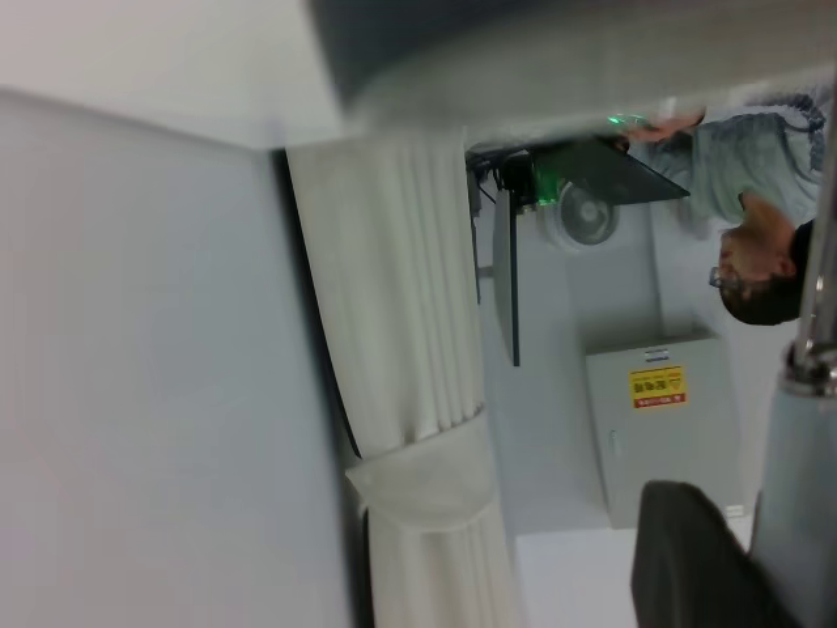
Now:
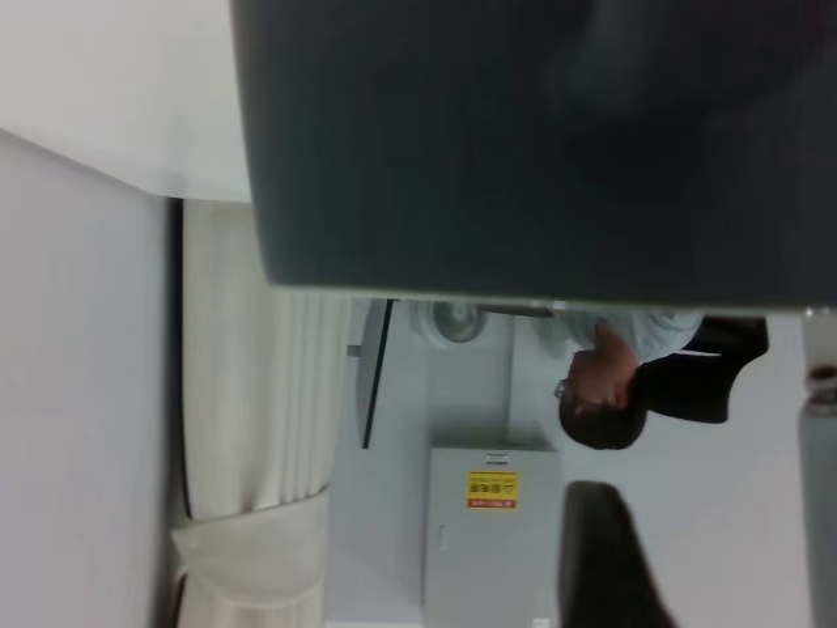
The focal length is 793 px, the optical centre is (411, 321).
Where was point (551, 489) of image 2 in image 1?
[720, 378]
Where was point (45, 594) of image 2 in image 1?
[237, 545]
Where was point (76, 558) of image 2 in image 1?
[259, 508]
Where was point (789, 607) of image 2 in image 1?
out of view
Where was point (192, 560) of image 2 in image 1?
[369, 495]
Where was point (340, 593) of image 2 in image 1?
[522, 510]
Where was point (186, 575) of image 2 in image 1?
[367, 510]
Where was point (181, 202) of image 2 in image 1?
[284, 153]
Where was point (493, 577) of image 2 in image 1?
[674, 473]
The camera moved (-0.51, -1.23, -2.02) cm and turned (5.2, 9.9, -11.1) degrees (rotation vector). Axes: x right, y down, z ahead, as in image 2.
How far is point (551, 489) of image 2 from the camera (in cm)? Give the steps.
Match in image 1: (720, 378)
Lens distortion: small
With the camera's turn undone = (720, 378) rotated by (-5.2, -9.9, 11.1) degrees = (552, 490)
Disparity in x = 552 - 551 = 1 px, too small to triangulate
Estimated depth ≈ 343.3 cm
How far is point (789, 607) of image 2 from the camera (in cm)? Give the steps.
Match in image 1: out of view, so can't triangulate
Estimated depth ≈ 326.0 cm
